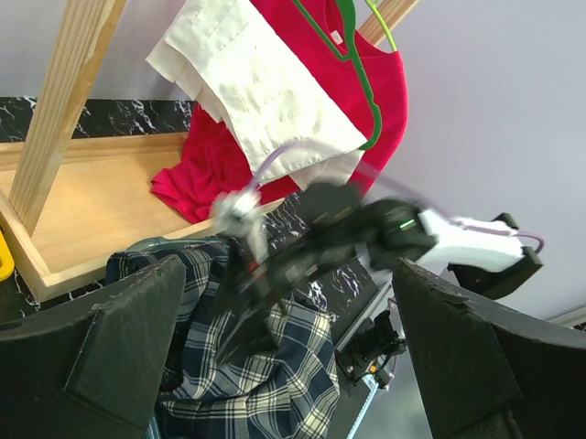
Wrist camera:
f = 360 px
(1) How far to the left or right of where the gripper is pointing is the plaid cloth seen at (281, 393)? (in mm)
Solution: left by 16 mm
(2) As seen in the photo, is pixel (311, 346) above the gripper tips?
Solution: no
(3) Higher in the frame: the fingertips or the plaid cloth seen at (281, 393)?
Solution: the fingertips
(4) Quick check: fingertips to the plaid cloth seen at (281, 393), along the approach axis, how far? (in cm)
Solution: about 5.4 cm
